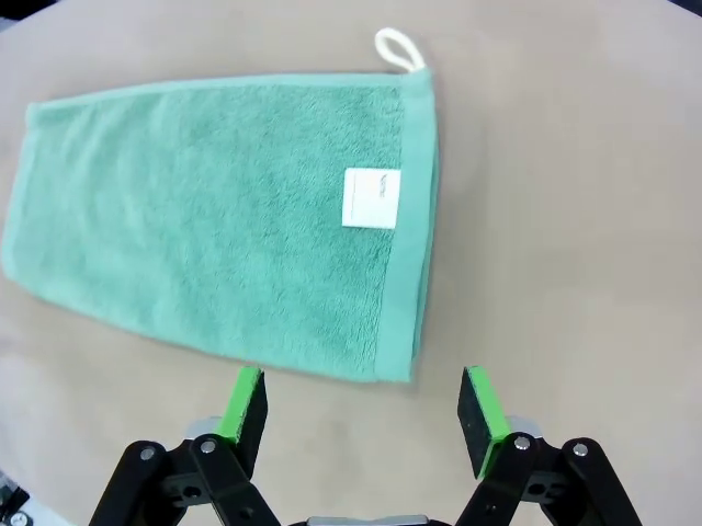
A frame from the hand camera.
Query: The white label: how wide? Use a full sentence.
Result: The width across the white label works out to 3.1 centimeters.
Query: i need the depth for the white label
Use a full sentence.
Result: The distance between the camera and the white label comes out to 21.7 centimeters.
